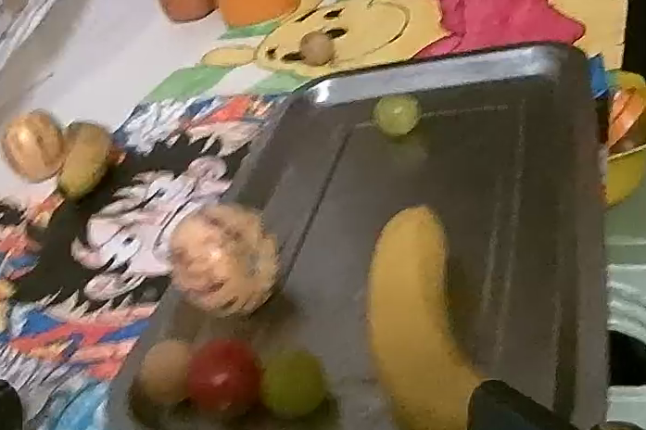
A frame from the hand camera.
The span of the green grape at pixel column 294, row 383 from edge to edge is 2.7 cm.
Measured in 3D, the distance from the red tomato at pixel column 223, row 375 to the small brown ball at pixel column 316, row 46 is 33.6 cm.
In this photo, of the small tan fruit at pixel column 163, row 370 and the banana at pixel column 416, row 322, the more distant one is the small tan fruit.
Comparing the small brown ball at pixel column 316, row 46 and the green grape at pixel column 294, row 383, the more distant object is the small brown ball.
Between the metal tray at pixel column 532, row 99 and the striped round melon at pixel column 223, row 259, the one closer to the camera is the striped round melon.
